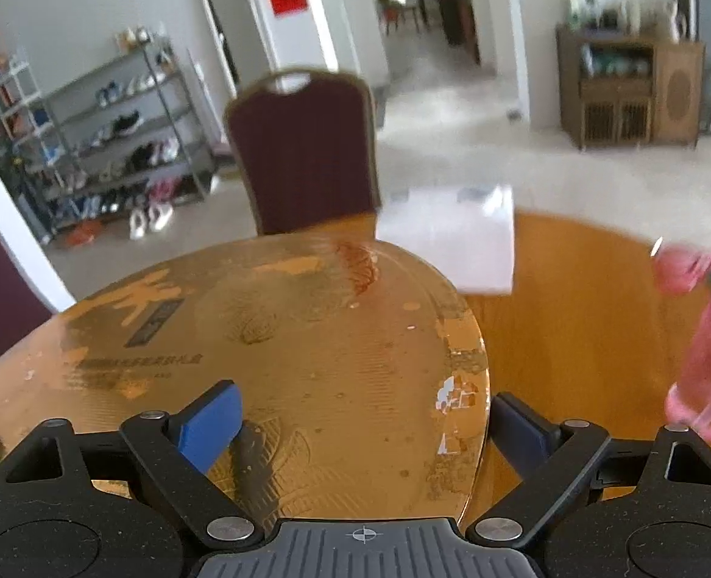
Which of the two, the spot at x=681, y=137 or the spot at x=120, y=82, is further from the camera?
The spot at x=120, y=82.
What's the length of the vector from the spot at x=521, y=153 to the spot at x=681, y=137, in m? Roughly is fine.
~1.0 metres.
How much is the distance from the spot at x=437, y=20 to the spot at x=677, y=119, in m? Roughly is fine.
~2.4 metres.
